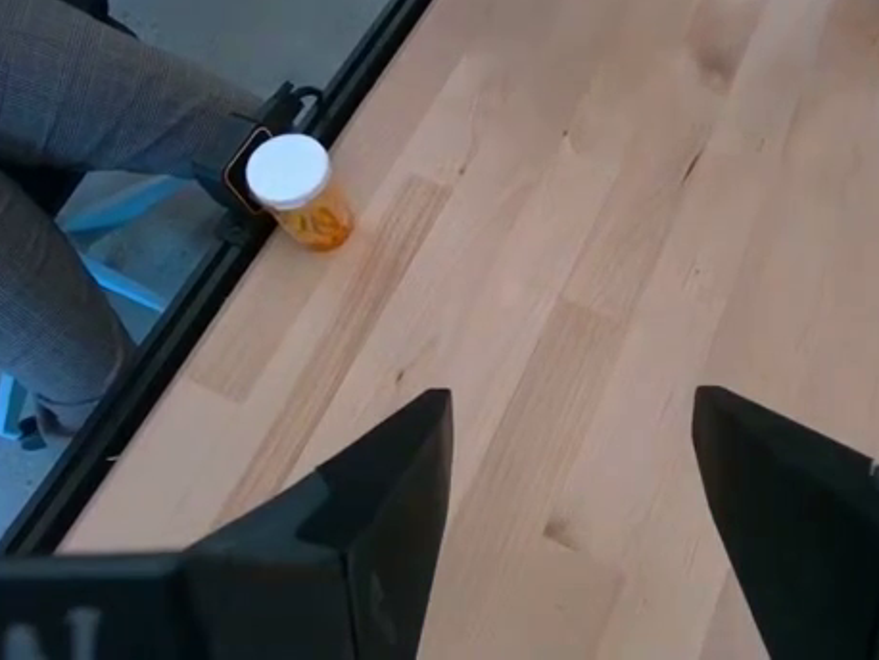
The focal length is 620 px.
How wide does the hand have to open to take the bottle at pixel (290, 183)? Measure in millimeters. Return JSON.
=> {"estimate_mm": 39}
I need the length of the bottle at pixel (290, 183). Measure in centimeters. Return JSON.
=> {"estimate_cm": 7.6}
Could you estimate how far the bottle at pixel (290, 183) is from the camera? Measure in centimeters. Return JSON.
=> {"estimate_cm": 34.2}
